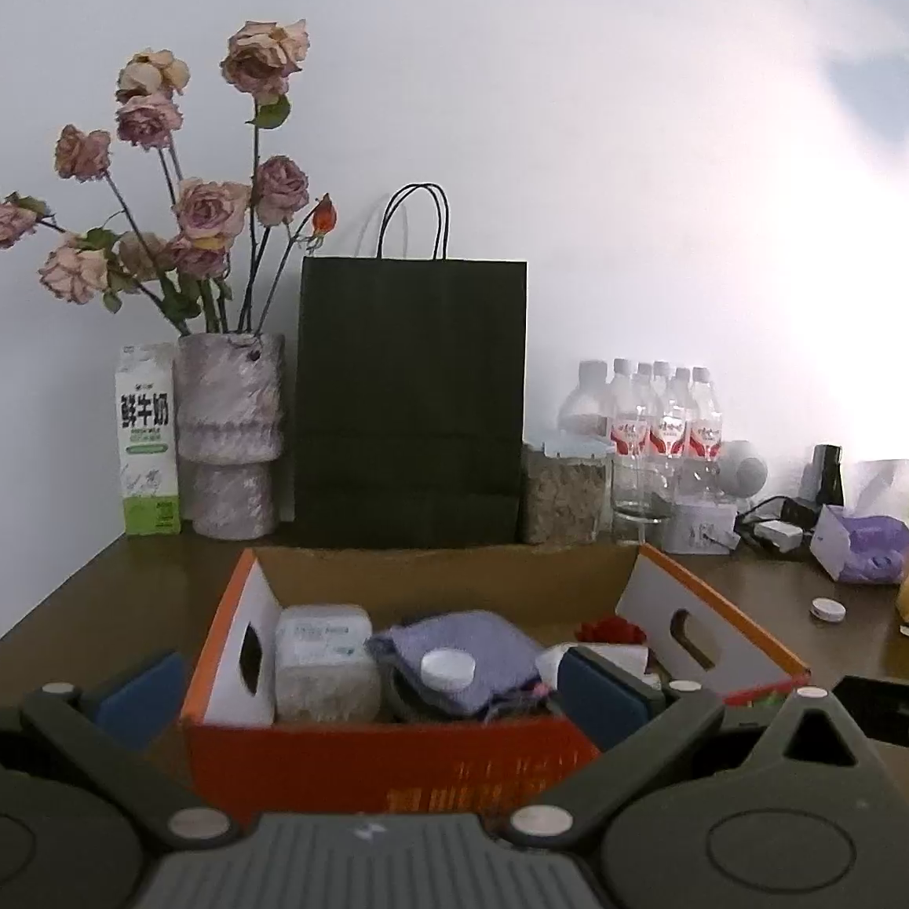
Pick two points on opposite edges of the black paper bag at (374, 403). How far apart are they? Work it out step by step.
Real size ≈ 25.5 cm
Edges: (293, 401), (523, 407)
Apparent size = √((523 - 293)² + (407 - 401)²) = 230 px
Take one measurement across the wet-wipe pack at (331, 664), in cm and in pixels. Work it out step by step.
Real size ≈ 6.2 cm
Edges: (274, 664), (375, 664)
Apparent size = 375 - 274 = 101 px
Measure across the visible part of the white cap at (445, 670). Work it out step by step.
Real size ≈ 3.1 cm
Edges: (419, 669), (474, 673)
Apparent size = √((474 - 419)² + (673 - 669)²) = 55 px
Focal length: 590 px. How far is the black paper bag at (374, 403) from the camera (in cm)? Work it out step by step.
Depth = focal length × real size / apparent size = 590 × 25.5 / 230 = 65.4 cm
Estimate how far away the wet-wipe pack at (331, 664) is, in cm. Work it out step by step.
Depth = focal length × real size / apparent size = 590 × 6.2 / 101 = 36.2 cm
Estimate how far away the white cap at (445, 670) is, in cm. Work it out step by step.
Depth = focal length × real size / apparent size = 590 × 3.1 / 55 = 33.3 cm
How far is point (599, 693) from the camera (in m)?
0.116
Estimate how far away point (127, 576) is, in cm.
57.1
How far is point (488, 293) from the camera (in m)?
0.603
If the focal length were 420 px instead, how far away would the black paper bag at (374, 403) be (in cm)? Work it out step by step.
Depth = focal length × real size / apparent size = 420 × 25.5 / 230 = 46.6 cm
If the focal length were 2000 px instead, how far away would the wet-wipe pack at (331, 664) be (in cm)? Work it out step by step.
Depth = focal length × real size / apparent size = 2000 × 6.2 / 101 = 122.8 cm
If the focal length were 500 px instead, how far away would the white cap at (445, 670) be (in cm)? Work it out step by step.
Depth = focal length × real size / apparent size = 500 × 3.1 / 55 = 28.2 cm
